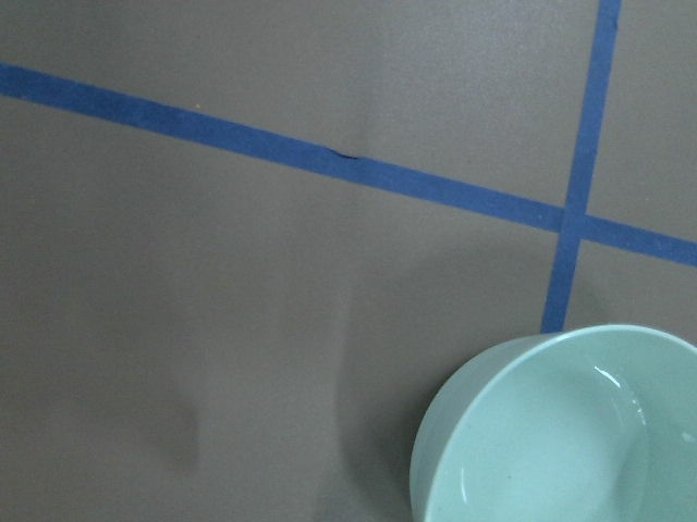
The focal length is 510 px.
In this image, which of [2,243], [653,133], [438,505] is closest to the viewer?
[2,243]

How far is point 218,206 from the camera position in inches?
6.77

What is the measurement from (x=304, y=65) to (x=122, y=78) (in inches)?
2.37

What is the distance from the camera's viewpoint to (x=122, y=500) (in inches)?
6.59

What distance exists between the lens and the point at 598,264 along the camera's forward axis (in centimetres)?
20.1

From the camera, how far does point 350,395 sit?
18.2cm

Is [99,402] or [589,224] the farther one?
[589,224]

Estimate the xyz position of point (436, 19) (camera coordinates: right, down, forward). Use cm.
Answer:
(3.2, -9.0, 18.6)

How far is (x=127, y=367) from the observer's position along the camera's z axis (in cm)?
16.7

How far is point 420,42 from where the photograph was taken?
185 millimetres

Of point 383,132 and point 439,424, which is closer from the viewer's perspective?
point 439,424

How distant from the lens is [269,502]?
17.7 cm

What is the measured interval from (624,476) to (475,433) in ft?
0.214

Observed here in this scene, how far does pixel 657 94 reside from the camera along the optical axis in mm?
204

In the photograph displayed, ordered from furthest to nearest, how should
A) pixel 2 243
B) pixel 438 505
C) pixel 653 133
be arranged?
pixel 653 133, pixel 438 505, pixel 2 243

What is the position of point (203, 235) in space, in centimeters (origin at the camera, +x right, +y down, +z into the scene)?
(-4.9, -0.9, 17.1)

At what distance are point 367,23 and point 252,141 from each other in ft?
0.197

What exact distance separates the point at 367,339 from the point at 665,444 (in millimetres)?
119

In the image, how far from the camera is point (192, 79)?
170 millimetres

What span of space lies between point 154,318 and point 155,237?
0.088 ft

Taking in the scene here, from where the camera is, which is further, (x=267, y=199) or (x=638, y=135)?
(x=638, y=135)

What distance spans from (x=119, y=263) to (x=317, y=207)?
6.9cm

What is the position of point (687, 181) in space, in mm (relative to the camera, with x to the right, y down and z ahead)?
(140, -34, 208)
